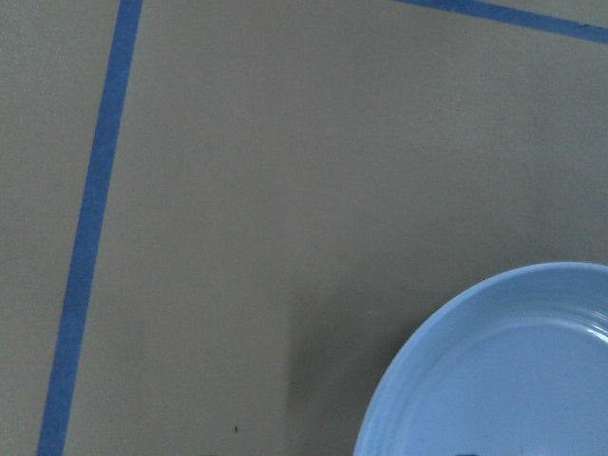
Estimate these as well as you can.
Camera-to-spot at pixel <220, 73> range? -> About 20.9 cm
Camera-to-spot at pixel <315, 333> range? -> About 19.8 cm
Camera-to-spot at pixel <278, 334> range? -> About 19.6 cm
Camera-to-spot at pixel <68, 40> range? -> About 20.2 cm
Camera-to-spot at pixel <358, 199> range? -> About 21.0 cm
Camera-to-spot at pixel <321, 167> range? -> About 20.9 cm
